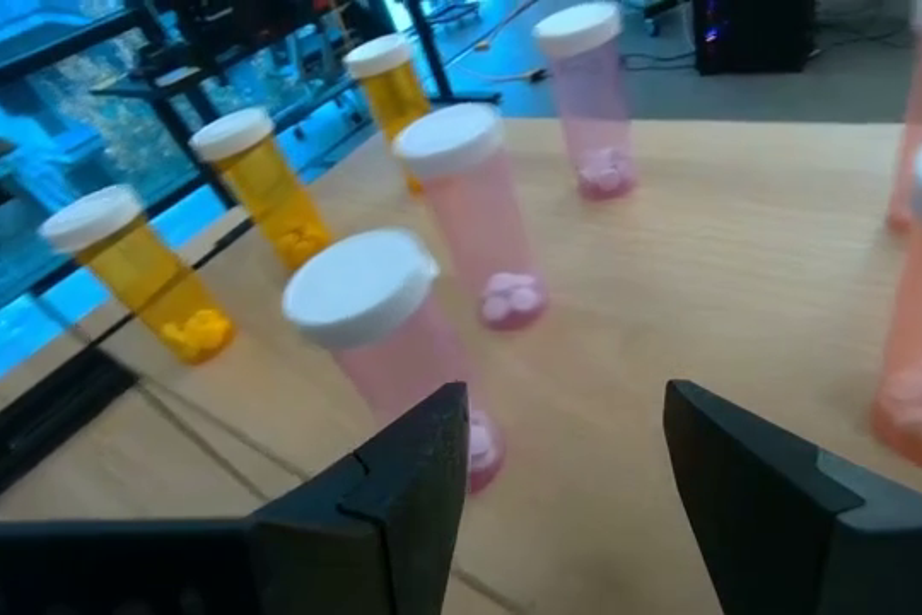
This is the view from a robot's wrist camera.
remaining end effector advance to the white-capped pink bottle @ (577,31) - 90mm
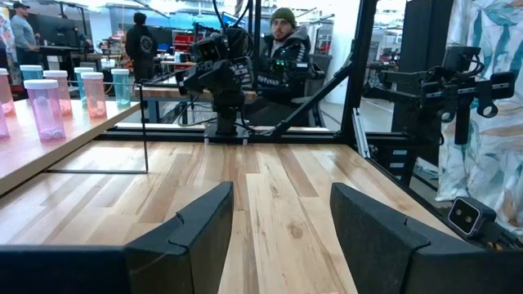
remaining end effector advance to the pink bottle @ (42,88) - 170mm
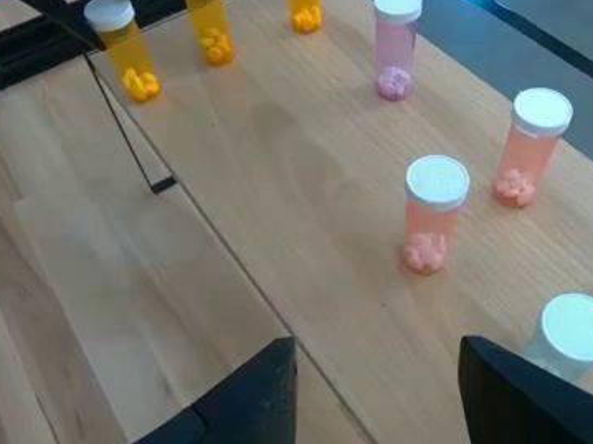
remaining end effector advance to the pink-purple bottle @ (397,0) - 228mm
